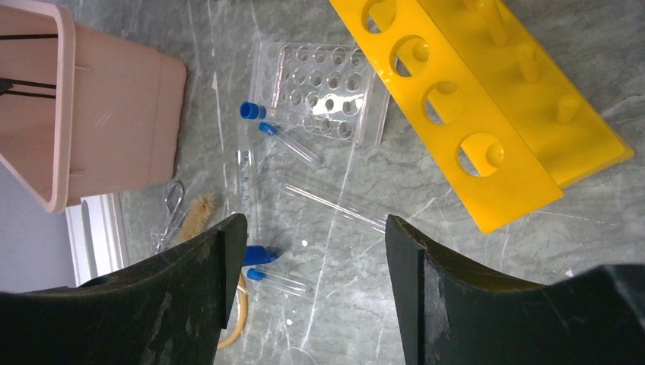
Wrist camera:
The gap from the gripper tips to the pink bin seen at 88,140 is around 12.4 in.
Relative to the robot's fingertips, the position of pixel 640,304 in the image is lower.
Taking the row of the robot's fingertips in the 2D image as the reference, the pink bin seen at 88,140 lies above it.
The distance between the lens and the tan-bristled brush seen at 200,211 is 16.0 in.
